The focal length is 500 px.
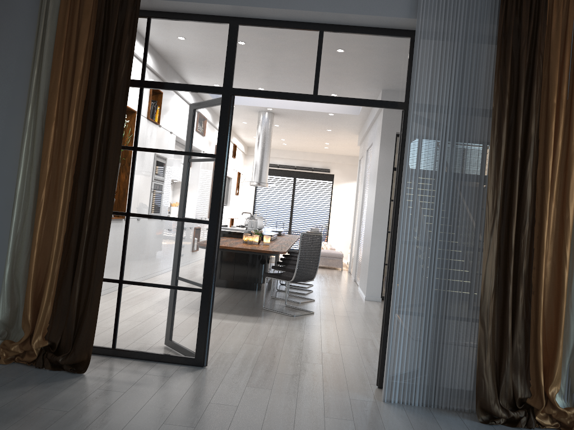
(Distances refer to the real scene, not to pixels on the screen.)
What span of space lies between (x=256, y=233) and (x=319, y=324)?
1.52 metres

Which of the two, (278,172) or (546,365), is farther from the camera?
(278,172)

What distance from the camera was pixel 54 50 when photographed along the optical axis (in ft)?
11.9

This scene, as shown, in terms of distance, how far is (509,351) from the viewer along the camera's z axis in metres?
3.25

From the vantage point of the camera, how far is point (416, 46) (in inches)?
138

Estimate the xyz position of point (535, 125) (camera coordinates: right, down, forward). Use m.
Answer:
(1.69, -0.52, 3.38)

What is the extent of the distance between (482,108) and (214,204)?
6.77ft

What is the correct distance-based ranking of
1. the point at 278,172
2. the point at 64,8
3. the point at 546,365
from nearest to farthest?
the point at 546,365 → the point at 64,8 → the point at 278,172

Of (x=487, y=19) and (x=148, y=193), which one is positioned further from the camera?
(x=148, y=193)

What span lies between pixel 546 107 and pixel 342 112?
669cm

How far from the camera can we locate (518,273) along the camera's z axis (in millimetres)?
3331

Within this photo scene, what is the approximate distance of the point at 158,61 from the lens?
3878 millimetres

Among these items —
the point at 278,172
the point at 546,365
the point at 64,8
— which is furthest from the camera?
the point at 278,172

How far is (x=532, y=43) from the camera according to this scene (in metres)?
3.43

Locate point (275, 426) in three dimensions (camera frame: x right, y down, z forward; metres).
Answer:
(-0.07, 1.29, 2.85)

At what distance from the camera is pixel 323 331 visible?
536cm

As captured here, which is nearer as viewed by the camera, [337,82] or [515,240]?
[515,240]

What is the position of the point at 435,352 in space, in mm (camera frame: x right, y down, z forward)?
(1024, 1040, 3432)

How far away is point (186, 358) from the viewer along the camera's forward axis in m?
3.78

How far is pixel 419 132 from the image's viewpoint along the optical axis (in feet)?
11.5

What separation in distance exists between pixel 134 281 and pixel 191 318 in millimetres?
521

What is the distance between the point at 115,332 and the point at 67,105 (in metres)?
1.74

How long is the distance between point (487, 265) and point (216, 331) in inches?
108
